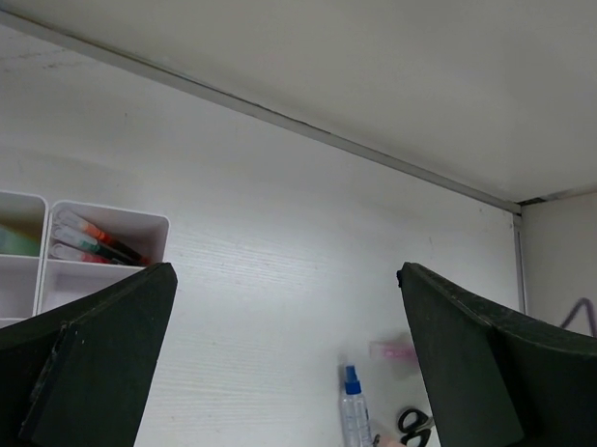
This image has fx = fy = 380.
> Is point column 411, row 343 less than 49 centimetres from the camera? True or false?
False.
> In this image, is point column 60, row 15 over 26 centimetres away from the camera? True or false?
True.
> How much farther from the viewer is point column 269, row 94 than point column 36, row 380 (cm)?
The depth gap between point column 36, row 380 and the farther point column 269, row 94 is 50.0 centimetres.
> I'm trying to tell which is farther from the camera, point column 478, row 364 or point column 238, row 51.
Comparing point column 238, row 51 and point column 478, row 364, the more distant object is point column 238, row 51.
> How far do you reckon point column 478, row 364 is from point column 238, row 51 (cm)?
Going straight from point column 478, row 364 to point column 238, row 51 covers 49.7 centimetres.
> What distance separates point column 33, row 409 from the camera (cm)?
The distance from the camera to point column 33, row 409 is 7.2 centimetres.
